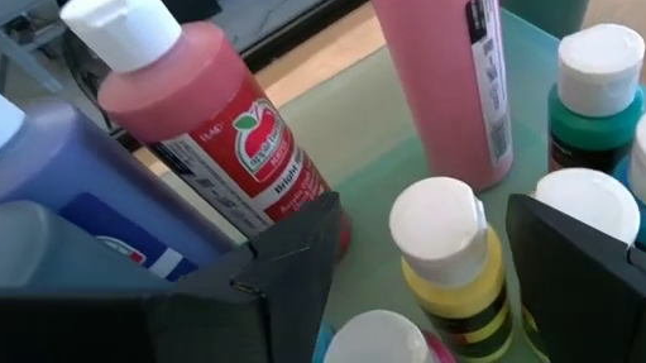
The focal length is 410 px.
[request] Relative to the tall red bottle located at x=182, y=95, does the gripper go away from or toward it when sliding slightly right in the camera's view?
[reply] Away from
[request] When passing the tall red bottle located at x=182, y=95 over to the yellow bottle located at x=444, y=235, does the object travel rightward in the photo?
[reply] Yes
[request] With a dark bar growing down from the image's top, would the tall red bottle located at x=182, y=95 stay uncovered longer than the yellow bottle located at x=444, y=235?
[reply] No
